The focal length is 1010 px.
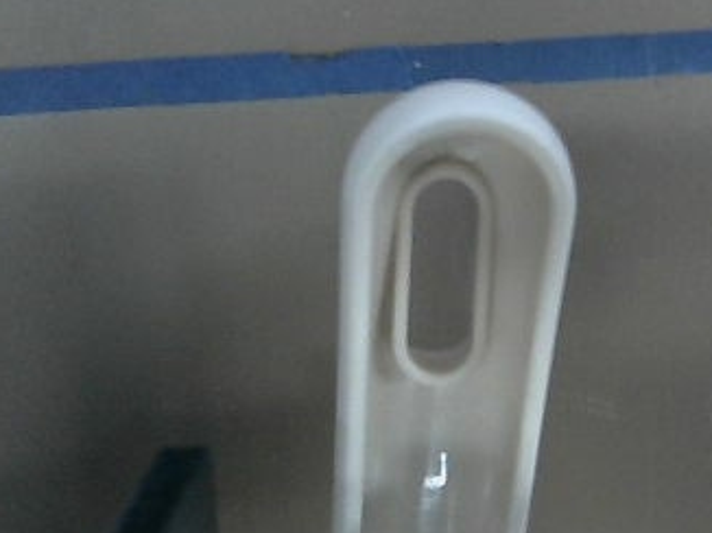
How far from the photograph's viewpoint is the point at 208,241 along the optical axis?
0.221m

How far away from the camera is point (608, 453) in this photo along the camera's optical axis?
0.763 ft

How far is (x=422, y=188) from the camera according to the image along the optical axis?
0.720 feet

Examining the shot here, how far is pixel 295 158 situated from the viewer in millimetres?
218

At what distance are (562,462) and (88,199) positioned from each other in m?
0.121

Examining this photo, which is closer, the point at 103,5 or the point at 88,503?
the point at 103,5

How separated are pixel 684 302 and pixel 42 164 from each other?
0.144 meters

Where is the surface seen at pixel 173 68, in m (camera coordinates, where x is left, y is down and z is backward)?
(0.038, -0.042, -0.215)

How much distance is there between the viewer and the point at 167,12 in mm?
212

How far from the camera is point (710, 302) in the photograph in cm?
22.6

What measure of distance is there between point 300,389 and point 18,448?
2.46 inches

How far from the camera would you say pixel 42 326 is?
0.224m

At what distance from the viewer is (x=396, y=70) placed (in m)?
0.215

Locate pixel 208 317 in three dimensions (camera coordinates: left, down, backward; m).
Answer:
(0.032, 0.011, -0.225)

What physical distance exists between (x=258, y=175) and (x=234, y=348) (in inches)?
1.52

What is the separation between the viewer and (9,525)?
0.764ft

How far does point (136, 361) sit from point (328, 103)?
0.070 m

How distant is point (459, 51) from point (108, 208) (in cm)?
8.2

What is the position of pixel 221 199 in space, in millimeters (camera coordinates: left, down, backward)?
(29, -14, -220)
